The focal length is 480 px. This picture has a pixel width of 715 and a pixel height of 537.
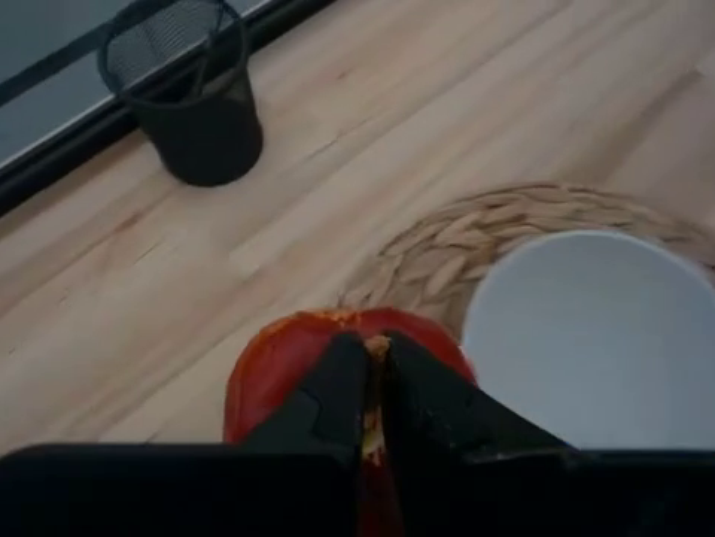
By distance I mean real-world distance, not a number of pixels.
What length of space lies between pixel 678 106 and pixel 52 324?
0.51 m

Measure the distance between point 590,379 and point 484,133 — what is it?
20.3cm

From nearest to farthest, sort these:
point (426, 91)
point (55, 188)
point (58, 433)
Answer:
point (58, 433) → point (55, 188) → point (426, 91)

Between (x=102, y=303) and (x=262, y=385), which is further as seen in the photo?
(x=102, y=303)

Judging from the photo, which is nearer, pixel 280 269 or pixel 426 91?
pixel 280 269

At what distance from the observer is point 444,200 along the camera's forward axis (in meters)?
0.36

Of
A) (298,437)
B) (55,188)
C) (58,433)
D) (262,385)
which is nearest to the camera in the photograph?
(298,437)

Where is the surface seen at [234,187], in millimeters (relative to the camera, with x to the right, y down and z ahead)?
(-92, -61, 358)

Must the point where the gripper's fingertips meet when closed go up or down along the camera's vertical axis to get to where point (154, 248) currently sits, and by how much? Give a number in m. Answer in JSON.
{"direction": "up", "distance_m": 0.035}

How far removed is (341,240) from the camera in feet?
1.15

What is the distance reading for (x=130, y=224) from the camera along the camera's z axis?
0.34 metres

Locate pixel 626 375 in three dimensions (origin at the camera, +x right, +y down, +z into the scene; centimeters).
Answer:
(15.5, 6.2, 28.4)

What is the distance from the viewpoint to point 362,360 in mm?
89

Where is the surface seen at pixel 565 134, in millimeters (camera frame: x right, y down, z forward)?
(165, -106, 392)

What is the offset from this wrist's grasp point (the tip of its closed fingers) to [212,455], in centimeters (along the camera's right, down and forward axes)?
(-1.5, -0.7, -7.6)

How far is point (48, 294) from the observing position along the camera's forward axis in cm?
32.4

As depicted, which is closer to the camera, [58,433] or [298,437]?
[298,437]

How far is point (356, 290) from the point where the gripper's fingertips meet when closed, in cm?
22.3

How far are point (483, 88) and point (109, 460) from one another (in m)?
0.42

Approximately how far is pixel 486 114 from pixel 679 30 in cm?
20.4

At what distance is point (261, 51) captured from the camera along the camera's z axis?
398 mm

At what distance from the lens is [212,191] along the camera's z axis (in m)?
0.36

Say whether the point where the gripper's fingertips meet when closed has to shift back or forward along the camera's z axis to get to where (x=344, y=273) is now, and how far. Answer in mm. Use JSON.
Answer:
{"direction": "forward", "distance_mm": 232}

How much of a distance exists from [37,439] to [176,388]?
9.2 cm

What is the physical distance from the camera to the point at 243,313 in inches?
12.98

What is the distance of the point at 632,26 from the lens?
0.44m

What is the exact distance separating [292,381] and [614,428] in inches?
9.18
